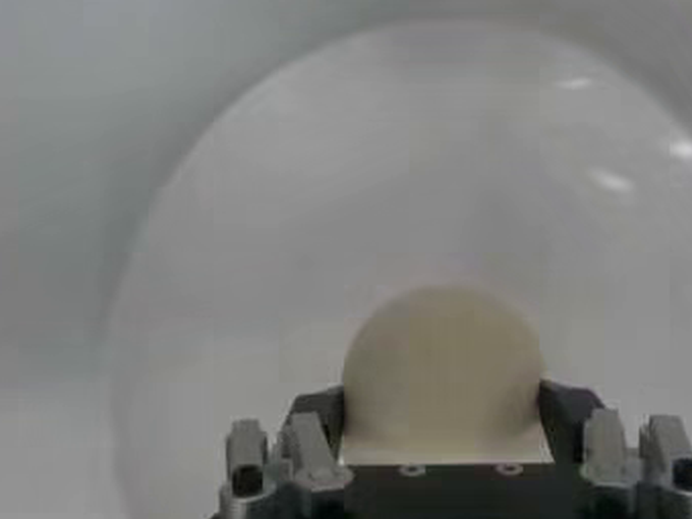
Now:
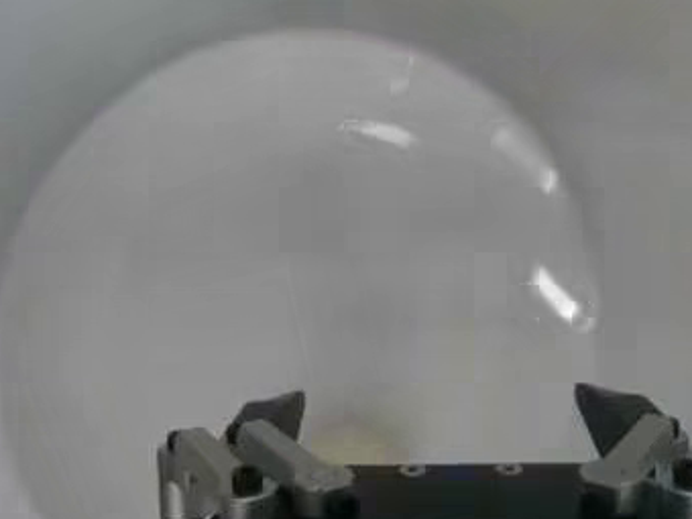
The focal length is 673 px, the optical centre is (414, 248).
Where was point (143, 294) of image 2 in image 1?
[260, 328]
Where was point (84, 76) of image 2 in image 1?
[192, 89]
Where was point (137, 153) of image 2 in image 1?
[251, 171]
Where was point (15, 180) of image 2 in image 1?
[122, 206]
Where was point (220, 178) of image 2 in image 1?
[340, 195]
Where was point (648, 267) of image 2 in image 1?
out of view
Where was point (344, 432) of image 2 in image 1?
hidden
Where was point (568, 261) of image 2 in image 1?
out of view
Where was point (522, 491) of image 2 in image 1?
on the gripper
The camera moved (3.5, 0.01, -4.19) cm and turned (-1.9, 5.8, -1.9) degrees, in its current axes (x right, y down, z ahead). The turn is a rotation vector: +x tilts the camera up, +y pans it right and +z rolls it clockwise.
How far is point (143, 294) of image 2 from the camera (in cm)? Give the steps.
In image 1: (260, 328)
Lens distortion: small
Without the rotation = (260, 328) rotated by (1.9, -5.8, 1.9) degrees = (185, 301)
Disparity in x = 185 − 143 = 42 px
Pixels from centre = 185 − 414 = -229 px
Depth = (focal length × move right − pixels from centre × move ahead) ÷ disparity = (673 × 3.5 − (-229) × (-4.19)) ÷ 42 = (2355.5 − 959.51) ÷ 42 = 1395.99 ÷ 42 = 33.2 cm
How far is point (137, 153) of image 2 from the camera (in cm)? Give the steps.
In image 1: (251, 171)
Lens distortion: small
Without the rotation = (251, 171) rotated by (1.9, -5.8, 1.9) degrees = (179, 139)
Disparity in x = 179 − 137 = 42 px
Pixels from centre = 179 − 414 = -235 px
Depth = (focal length × move right − pixels from centre × move ahead) ÷ disparity = (673 × 3.5 − (-235) × (-4.19)) ÷ 42 = (2355.5 − 984.65) ÷ 42 = 1370.85 ÷ 42 = 32.6 cm
